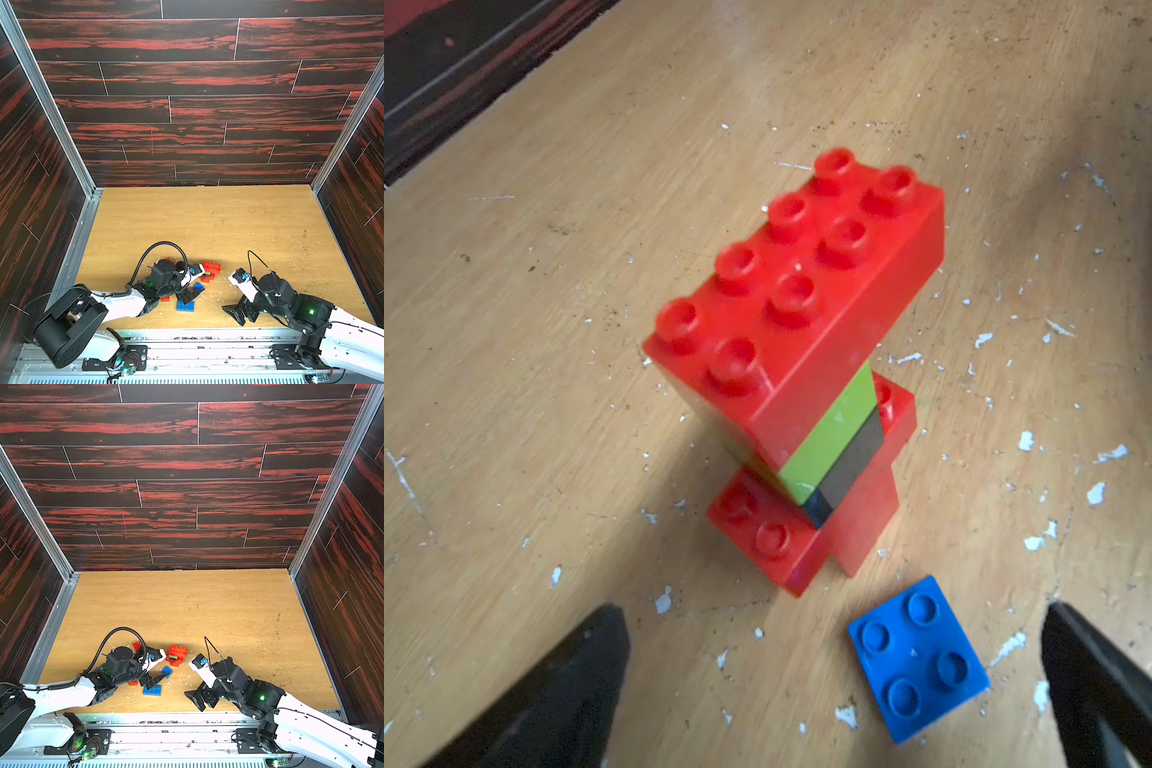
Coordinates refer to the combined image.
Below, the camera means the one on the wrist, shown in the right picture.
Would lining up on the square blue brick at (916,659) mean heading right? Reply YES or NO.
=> YES.
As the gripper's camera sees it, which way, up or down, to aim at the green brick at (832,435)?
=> Up.
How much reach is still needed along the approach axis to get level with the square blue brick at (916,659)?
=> About 2.1 cm.
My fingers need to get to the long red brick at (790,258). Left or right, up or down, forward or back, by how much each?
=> 0.6 cm to the left, 6.5 cm up and 2.7 cm forward.
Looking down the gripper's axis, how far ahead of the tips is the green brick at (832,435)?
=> About 2.1 cm.
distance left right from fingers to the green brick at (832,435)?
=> 0.2 cm to the right.
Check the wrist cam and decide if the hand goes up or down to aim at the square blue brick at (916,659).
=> Down.
